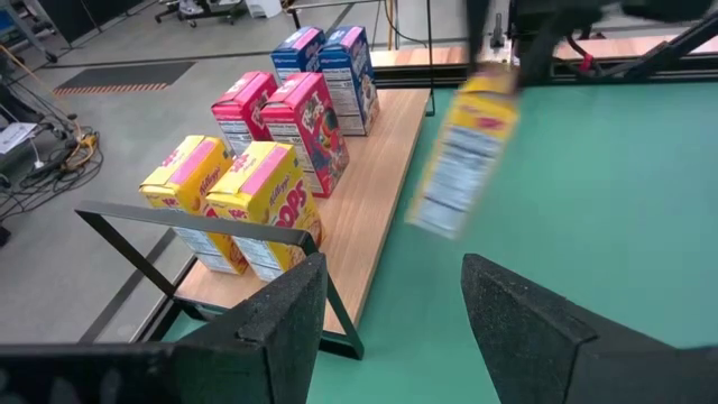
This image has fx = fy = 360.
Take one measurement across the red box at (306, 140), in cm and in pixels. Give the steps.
Real size ≈ 13.2 cm
Opposite edges: (287, 80), (325, 196)
Size in the image = √((325 − 287)² + (196 − 80)²) = 122 px
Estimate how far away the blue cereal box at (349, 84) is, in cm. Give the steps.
Real size ≈ 13.4 cm
Opposite edges: (339, 27), (358, 134)
Size in the image = √((358 − 339)² + (134 − 27)²) = 109 px
Distance = focal length × real size / size in the image = 360 × 13.4 / 109 = 44.3 cm
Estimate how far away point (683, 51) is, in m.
0.480
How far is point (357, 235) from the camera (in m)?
0.381
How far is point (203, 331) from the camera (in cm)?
6.2
